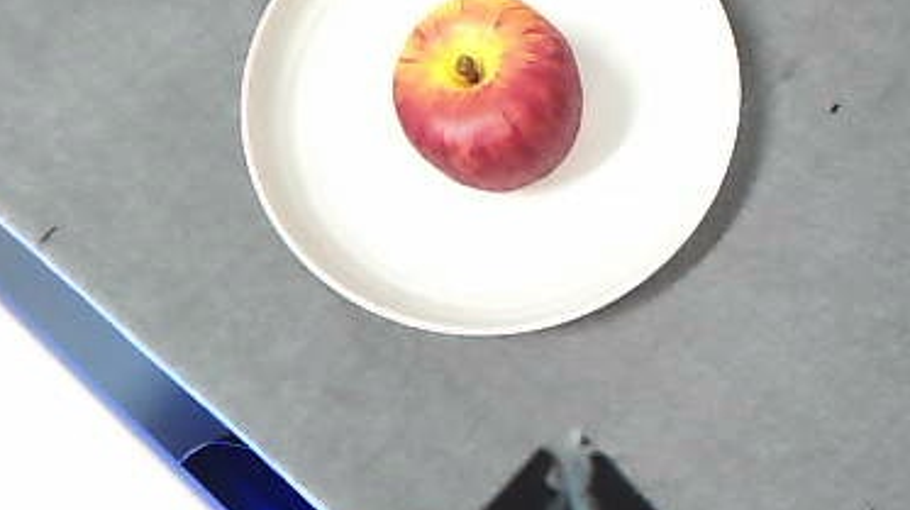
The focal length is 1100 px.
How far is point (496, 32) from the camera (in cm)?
39.9
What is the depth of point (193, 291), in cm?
44.8
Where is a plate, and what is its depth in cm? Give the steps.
Position in the image: (433, 252)
Endpoints: (242, 102), (738, 102)
Span in the image = 738 − 242 = 496 px
True span ≈ 20.0 cm
Distance = focal length × true span / span in the image = 1100 × 20.0 / 496 = 44.4 cm
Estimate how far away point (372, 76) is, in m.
0.47
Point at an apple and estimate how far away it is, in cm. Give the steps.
Position in the image: (489, 86)
Endpoints: (419, 21), (561, 163)
Span in the image = √((561 − 419)² + (163 − 21)²) = 201 px
True span ≈ 7.4 cm
Distance = focal length × true span / span in the image = 1100 × 7.4 / 201 = 40.5 cm
